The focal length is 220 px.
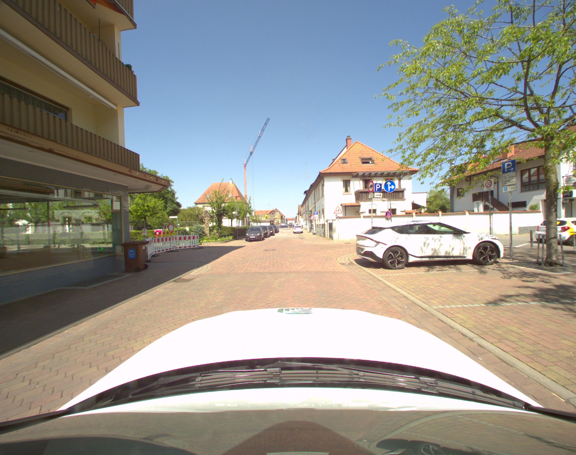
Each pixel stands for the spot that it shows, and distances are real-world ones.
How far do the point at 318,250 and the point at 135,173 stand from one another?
893cm

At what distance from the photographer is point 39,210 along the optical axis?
72.5ft

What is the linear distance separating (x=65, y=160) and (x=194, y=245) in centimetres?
1147

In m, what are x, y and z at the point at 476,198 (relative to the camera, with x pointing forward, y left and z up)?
(25.82, -22.14, 3.29)

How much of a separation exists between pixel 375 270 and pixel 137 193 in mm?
10447

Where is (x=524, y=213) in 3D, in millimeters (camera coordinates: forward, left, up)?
(18865, -20337, 1130)

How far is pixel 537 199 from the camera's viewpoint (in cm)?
2044

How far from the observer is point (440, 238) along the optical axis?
7040 millimetres

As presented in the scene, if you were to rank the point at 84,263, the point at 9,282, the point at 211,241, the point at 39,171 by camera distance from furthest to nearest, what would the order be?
the point at 211,241
the point at 84,263
the point at 39,171
the point at 9,282

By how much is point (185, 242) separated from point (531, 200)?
104 feet

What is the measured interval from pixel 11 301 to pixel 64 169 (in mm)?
3322

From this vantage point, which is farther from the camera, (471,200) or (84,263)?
(471,200)

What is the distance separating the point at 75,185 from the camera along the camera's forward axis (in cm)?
626

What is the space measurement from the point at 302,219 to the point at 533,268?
72108 mm

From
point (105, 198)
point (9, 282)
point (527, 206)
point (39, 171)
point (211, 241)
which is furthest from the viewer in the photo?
point (527, 206)

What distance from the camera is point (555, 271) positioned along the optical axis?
5.67 metres

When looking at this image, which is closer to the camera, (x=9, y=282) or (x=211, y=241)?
(x=9, y=282)

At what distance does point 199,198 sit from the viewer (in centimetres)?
5715

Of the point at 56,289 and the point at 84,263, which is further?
the point at 84,263

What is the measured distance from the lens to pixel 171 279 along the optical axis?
21.6 ft

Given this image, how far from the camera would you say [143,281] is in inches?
245

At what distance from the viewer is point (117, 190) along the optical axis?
7.74 m

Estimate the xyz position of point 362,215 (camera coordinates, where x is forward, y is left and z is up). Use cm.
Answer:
(1857, -607, 92)
